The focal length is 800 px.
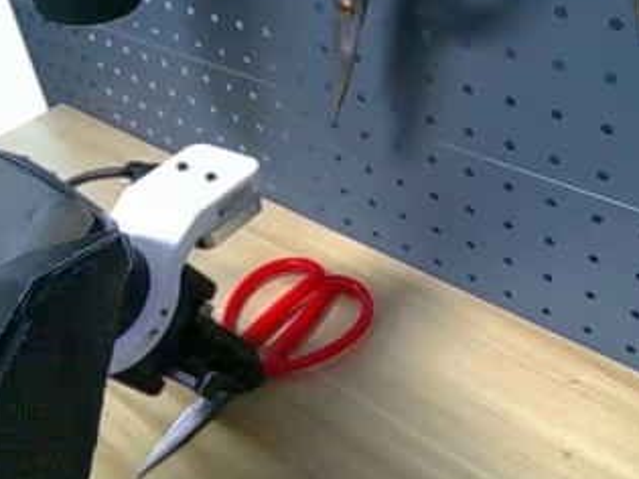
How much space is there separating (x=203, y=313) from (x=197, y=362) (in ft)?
0.078

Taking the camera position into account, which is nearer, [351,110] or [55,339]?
[55,339]

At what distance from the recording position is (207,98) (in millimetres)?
554

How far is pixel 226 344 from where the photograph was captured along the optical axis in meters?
0.411

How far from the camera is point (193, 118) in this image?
1.908 ft

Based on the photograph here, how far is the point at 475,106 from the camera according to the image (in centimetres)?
38.6

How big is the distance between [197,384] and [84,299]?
0.329m

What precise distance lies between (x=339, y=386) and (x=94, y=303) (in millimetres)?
355

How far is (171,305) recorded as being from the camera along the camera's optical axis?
35.2 cm

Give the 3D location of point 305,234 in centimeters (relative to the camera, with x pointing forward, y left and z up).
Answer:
(53.4, 0.9, 0.4)

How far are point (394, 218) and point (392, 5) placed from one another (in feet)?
0.480

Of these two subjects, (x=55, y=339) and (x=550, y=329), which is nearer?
(x=55, y=339)

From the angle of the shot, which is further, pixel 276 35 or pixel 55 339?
pixel 276 35

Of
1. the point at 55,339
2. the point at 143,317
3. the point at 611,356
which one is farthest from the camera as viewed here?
the point at 611,356

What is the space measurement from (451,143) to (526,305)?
0.103 meters

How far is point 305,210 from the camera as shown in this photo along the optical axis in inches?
21.45

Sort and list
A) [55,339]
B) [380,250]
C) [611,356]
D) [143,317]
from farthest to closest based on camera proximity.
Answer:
[380,250] → [611,356] → [143,317] → [55,339]

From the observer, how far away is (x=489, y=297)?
0.461m

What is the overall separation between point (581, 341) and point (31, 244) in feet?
0.925

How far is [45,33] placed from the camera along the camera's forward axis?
68.4 cm

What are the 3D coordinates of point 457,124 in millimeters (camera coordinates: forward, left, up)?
(403, -70, 58)

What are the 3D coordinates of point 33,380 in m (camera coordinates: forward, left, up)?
(0.074, 0.026, -0.013)

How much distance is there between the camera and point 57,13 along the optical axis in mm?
432
